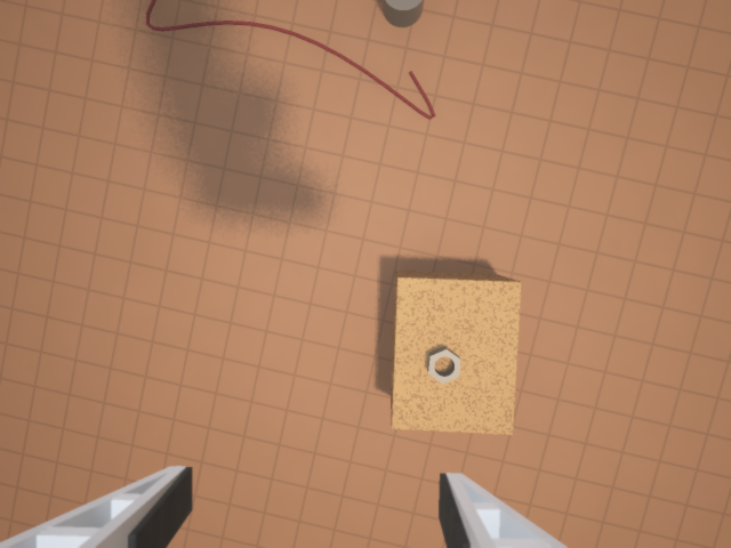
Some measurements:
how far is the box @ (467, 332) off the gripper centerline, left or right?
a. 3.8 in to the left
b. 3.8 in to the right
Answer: b
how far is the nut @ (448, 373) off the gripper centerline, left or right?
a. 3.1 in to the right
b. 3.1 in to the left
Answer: a
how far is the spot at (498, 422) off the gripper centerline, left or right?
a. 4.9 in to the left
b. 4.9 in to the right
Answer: b
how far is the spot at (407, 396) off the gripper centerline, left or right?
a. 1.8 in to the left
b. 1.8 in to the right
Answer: b
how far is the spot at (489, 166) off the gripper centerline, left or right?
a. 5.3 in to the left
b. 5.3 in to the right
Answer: b
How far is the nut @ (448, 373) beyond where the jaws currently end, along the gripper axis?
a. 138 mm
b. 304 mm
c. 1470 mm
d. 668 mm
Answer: b
